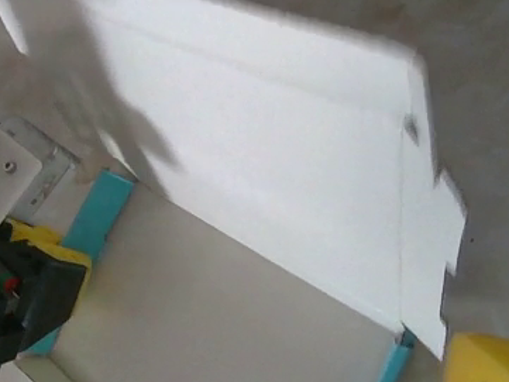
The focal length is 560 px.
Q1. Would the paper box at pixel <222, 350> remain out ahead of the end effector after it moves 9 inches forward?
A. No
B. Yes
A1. A

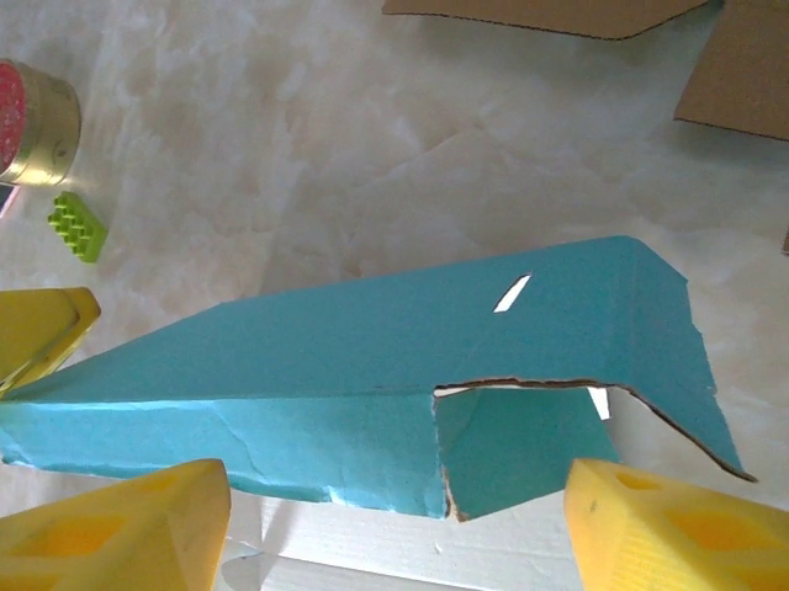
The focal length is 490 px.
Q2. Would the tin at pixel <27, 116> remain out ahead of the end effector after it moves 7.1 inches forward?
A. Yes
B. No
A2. A

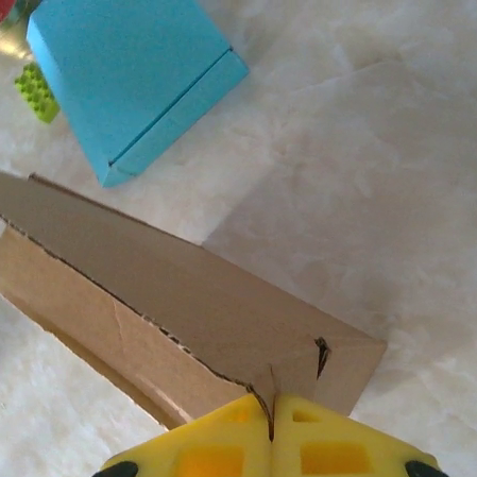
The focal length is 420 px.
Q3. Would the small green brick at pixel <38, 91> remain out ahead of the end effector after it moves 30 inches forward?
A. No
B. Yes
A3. A

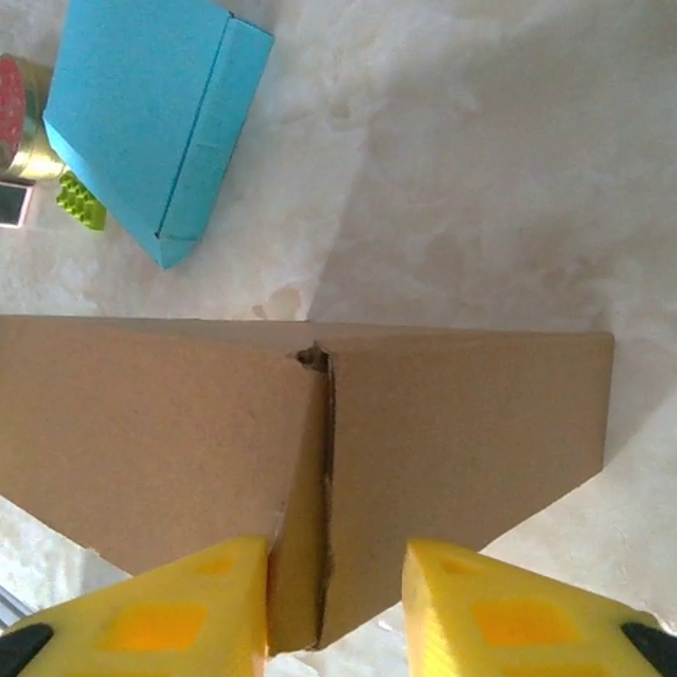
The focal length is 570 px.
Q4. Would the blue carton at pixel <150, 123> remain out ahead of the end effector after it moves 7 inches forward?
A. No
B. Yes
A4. B

